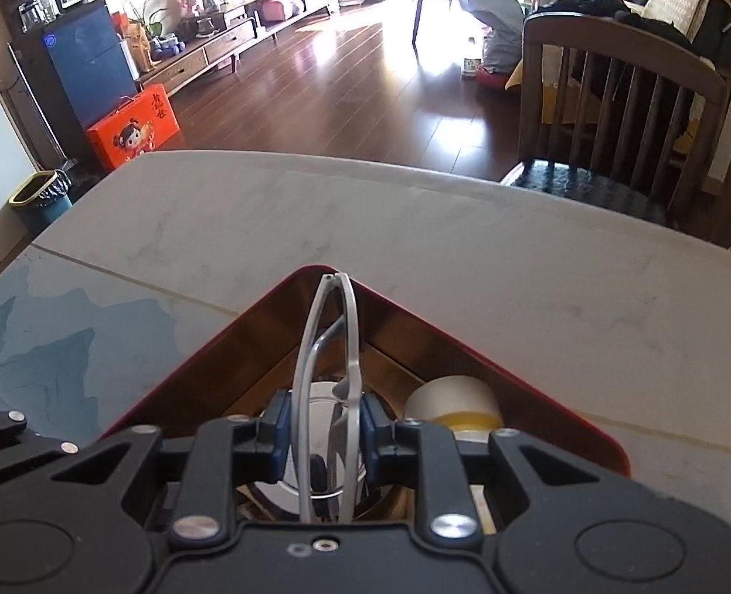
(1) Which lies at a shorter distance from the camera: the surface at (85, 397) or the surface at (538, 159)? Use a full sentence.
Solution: Of the two, the surface at (85, 397) and the surface at (538, 159), the one nearest the camera is the surface at (85, 397).
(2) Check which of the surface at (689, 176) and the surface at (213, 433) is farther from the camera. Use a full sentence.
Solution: Of the pair the surface at (689, 176) and the surface at (213, 433), the one farther out is the surface at (689, 176).
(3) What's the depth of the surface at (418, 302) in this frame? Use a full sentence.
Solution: The distance between the camera and the surface at (418, 302) comes out to 27.7 cm.
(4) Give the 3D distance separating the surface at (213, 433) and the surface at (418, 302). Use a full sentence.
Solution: The surface at (418, 302) lies at a distance from the surface at (213, 433) of about 20.4 cm.
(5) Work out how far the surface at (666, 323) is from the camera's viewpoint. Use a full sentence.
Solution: The z-distance from the camera to the surface at (666, 323) is 24.5 cm.
